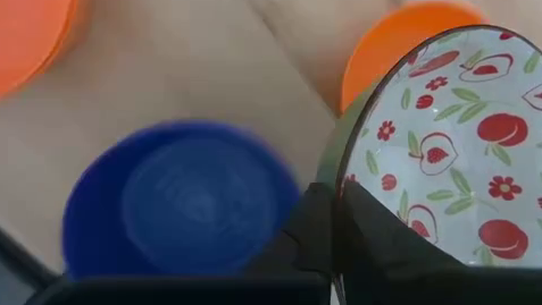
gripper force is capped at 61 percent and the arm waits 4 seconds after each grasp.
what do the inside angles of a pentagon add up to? 540 degrees
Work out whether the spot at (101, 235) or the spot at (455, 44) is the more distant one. I think the spot at (101, 235).
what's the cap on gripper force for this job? 61 percent
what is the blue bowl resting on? the blue bowl is resting on a pale, wood-look surface.
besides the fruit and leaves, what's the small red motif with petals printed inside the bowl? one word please flower
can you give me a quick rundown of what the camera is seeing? a dark gripper at the bottom of the view is up against a bowl with a printed inside. other brightly coloured round dishes sit around it on a pale wood-look surface, and much of the picture is blurry.
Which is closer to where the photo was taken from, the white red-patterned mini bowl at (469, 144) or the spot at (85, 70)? The white red-patterned mini bowl at (469, 144), it seems.
